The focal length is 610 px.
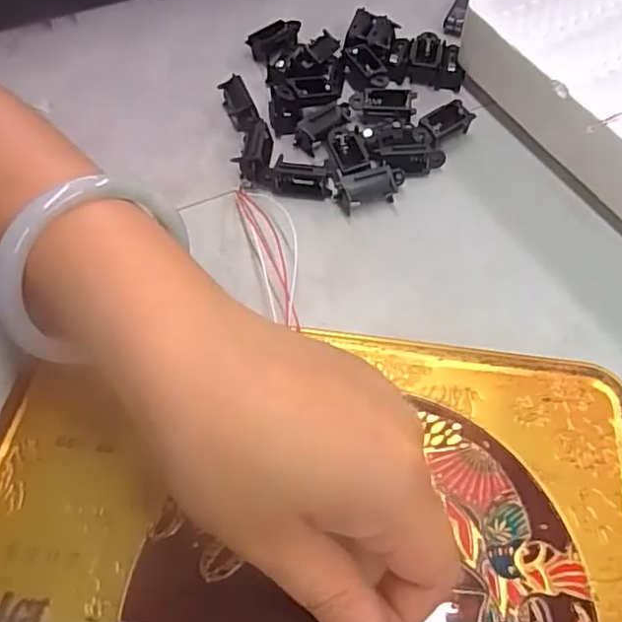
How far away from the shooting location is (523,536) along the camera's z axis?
214 millimetres

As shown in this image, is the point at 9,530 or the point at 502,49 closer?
the point at 9,530

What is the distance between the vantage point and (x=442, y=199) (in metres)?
0.30

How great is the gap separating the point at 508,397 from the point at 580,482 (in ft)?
0.12

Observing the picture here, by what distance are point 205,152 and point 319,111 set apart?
0.211 feet

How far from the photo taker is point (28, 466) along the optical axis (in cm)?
23.5

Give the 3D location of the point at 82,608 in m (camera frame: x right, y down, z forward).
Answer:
(-0.070, 0.091, 0.212)

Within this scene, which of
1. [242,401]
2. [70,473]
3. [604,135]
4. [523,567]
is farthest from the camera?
[604,135]

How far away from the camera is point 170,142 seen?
1.071 feet

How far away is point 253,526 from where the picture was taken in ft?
0.55

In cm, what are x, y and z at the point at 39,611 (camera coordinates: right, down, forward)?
(-8.3, 9.1, 21.1)

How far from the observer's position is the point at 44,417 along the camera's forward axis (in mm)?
242

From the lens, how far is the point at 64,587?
215 mm

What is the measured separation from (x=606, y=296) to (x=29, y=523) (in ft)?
0.80

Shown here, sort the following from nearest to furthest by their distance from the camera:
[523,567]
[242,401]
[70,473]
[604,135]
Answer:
[242,401] → [523,567] → [70,473] → [604,135]

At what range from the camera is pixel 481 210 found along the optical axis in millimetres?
300

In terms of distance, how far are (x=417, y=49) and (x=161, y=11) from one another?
17.1 centimetres

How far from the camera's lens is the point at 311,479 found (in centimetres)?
16.4

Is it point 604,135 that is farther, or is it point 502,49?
point 502,49

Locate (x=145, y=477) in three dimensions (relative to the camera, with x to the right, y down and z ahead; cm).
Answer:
(-5.7, 5.7, 23.1)

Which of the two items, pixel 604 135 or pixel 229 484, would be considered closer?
pixel 229 484

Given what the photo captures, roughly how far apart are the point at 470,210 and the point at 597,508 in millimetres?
147

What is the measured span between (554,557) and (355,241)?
0.512 feet
